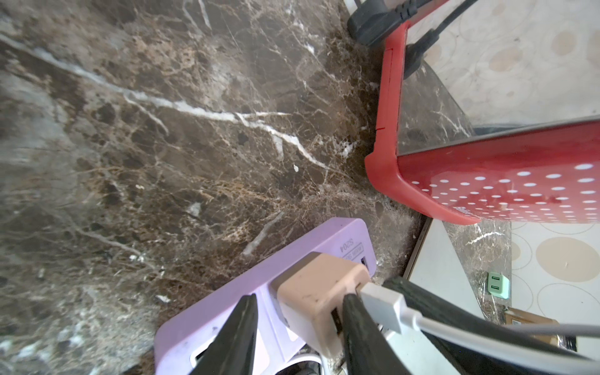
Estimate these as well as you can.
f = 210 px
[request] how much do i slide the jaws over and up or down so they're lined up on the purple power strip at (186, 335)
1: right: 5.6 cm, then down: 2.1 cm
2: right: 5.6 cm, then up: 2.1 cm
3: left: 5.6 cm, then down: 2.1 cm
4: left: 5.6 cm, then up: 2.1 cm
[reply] 3
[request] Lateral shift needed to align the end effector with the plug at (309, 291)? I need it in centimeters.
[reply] right: 0.6 cm
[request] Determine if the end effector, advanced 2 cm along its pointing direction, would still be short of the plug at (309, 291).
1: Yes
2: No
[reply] 2
